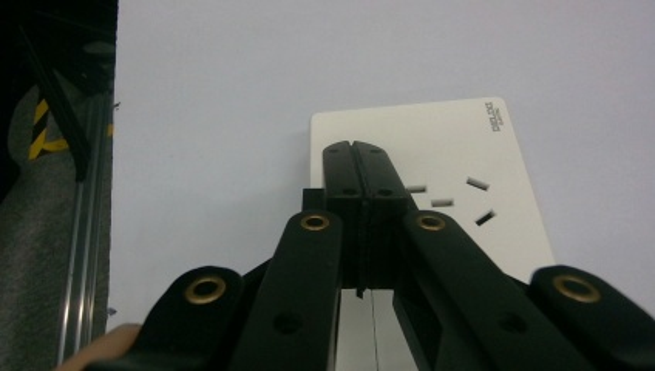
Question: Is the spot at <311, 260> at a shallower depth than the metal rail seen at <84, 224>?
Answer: Yes

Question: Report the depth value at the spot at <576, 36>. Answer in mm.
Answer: 179 mm from the camera.

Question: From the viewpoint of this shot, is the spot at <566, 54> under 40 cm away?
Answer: Yes

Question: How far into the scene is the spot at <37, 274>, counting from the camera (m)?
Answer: It's about 0.881 m away.

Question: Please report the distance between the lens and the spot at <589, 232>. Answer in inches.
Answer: About 5.3 in.

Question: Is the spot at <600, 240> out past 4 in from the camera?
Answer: Yes

